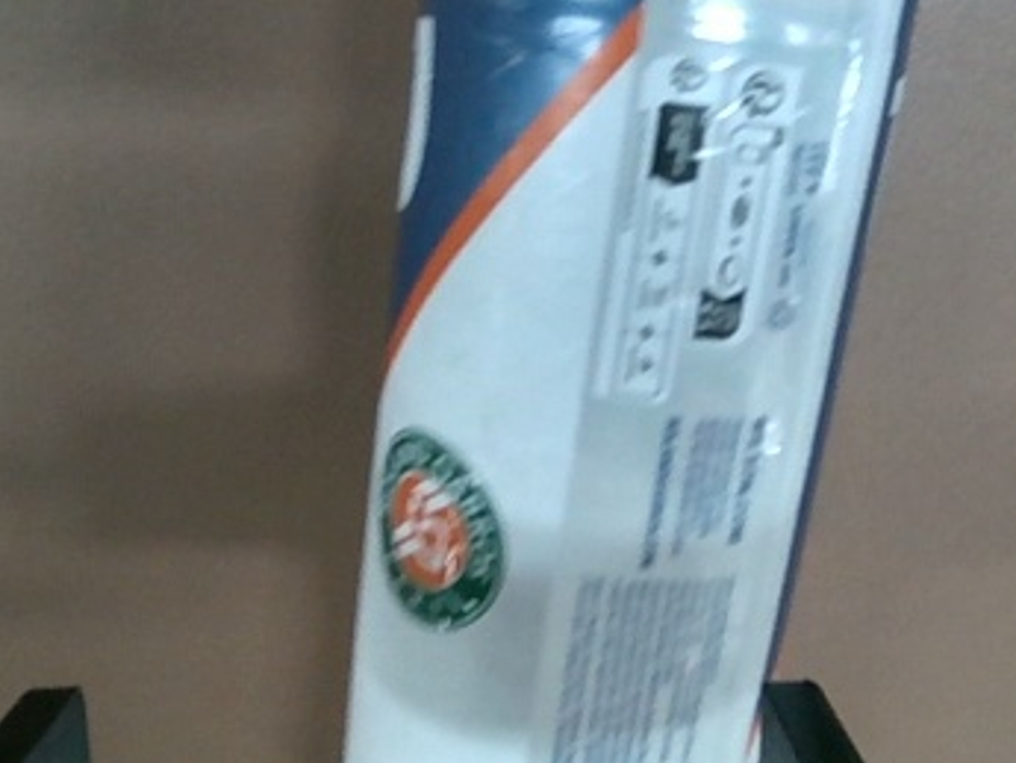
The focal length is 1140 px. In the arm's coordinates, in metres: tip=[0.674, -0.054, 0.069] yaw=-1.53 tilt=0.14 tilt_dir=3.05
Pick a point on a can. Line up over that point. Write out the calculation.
Can: pixel (655, 89)
Where the gripper would land: (427, 692)
Offset right in the picture: about 0.030 m
Offset up in the picture: about 0.087 m
Picture right, in the arm's axes = (cos(yaw), sin(yaw)) = (cos(-1.53), sin(-1.53)) = (0.041, -0.999)
Picture up, in the arm's axes = (-sin(yaw), cos(yaw)) = (0.999, 0.041)
Move = offset right * picture right + offset up * picture up = 0.030 * (0.041, -0.999) + 0.087 * (0.999, 0.041) = (0.088, -0.026) m
New position = tip + move = (0.674, -0.054) + (0.088, -0.026) = (0.762, -0.080) m
Distance to move = sqrt(0.088^2 + (-0.026)^2) = 0.092 m
Lined up before moving (within 0.02 m)? 0.092 >= 0.02, so no
